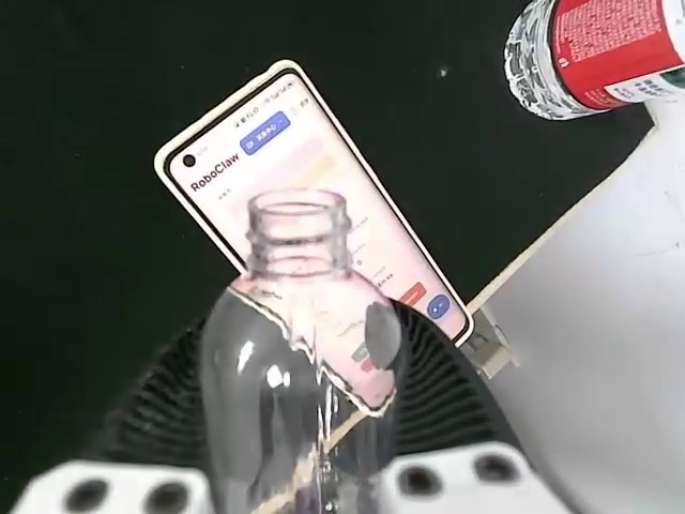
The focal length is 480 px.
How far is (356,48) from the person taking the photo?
0.759 ft

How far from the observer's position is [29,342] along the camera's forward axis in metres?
0.196

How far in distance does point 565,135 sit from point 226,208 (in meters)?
0.193

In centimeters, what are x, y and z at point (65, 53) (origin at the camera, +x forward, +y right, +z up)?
(19.3, -10.7, 7.9)

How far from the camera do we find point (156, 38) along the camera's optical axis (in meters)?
0.204

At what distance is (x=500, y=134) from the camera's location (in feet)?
0.853

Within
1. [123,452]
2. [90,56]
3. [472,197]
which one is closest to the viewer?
[123,452]

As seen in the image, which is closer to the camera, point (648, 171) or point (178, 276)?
point (178, 276)

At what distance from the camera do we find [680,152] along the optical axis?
0.925 ft

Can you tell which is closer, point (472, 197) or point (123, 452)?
point (123, 452)

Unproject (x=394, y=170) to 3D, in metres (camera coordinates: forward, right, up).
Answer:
(0.246, 0.030, 0.041)

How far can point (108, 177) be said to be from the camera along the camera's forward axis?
0.201m

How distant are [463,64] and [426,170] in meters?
0.058

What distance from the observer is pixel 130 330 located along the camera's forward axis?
0.207 meters

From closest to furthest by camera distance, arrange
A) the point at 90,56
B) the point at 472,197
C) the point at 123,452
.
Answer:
the point at 123,452 < the point at 90,56 < the point at 472,197

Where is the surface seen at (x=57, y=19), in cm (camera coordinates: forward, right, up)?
(19.2, -11.0, 9.1)

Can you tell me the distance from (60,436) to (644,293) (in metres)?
0.358

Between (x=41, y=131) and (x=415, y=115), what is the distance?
16.7 cm

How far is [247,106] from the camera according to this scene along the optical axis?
21.5 centimetres

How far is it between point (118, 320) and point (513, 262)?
0.674 feet

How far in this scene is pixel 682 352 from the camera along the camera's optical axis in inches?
13.55

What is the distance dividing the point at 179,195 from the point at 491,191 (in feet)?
0.526

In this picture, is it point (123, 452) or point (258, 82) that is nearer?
point (123, 452)
